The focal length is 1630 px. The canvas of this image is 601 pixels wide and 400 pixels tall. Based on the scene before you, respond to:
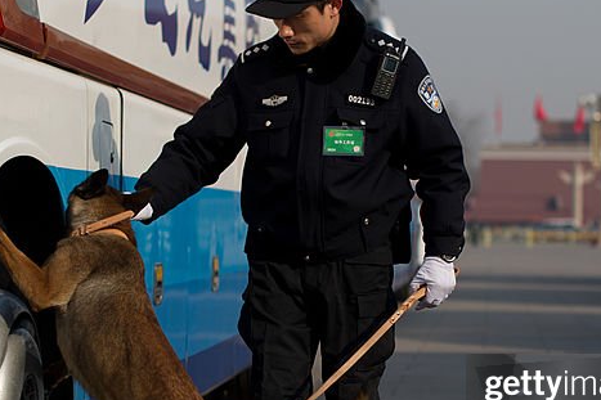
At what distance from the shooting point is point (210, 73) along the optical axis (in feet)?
28.4

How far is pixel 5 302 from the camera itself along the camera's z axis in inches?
188

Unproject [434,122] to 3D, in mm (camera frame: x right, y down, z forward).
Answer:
(449, -259, 5484)

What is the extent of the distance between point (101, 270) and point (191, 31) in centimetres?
340

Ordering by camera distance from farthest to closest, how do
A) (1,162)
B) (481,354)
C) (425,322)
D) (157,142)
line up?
(425,322), (481,354), (157,142), (1,162)

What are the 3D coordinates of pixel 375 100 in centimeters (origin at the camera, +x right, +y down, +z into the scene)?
(25, -33, 541)

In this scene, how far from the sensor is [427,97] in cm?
552

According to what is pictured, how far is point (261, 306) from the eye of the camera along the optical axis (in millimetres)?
5475

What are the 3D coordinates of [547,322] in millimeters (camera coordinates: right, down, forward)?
(3121, 1543, 20518)

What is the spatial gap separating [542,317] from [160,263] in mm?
15424

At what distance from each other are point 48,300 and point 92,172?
2.82 ft

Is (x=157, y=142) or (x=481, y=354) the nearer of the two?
(x=157, y=142)

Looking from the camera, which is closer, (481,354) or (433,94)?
(433,94)

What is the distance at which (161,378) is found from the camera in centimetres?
452

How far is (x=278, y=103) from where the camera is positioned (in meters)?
5.42

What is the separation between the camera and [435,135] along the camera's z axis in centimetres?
548

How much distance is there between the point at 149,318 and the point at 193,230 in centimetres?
305

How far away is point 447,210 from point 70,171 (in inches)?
50.4

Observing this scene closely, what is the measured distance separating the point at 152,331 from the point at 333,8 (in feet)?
4.36

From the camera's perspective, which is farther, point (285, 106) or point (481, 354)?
point (481, 354)

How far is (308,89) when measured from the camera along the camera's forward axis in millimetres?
5396

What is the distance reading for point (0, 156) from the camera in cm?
466

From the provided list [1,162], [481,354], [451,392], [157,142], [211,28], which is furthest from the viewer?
[481,354]
